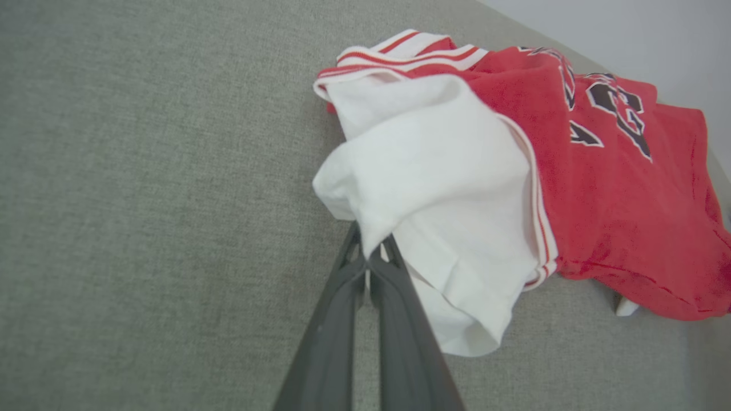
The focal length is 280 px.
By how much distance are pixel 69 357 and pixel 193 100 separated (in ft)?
0.36

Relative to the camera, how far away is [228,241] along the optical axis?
0.12 m

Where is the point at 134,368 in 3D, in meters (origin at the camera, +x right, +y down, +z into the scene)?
(-0.081, 0.061, 0.095)

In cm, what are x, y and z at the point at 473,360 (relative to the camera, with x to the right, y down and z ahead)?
(5.5, 8.1, 13.6)

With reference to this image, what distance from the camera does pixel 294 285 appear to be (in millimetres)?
118

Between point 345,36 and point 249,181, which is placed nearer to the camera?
point 249,181

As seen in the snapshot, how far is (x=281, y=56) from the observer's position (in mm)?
155

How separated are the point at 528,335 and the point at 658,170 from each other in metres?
0.18

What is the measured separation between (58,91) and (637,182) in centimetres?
32.7

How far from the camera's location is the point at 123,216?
106mm

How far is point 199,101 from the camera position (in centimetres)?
13.0

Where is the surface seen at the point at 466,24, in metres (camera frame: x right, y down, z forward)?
(0.095, -0.157, 0.250)

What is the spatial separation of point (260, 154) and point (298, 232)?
0.04 metres

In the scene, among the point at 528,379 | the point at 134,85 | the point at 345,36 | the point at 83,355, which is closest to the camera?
the point at 83,355

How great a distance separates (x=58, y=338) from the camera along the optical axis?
0.295ft

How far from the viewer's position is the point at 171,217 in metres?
0.11

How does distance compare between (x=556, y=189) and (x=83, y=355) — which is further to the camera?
(x=556, y=189)

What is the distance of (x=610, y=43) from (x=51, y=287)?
75.9cm

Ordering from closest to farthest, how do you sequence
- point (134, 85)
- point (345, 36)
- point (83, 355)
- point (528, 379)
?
point (83, 355) < point (134, 85) < point (528, 379) < point (345, 36)

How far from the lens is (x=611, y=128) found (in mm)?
182

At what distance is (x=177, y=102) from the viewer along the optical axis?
4.98 inches

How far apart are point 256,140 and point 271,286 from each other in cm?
6.7

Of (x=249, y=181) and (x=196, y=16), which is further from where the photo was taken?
(x=196, y=16)
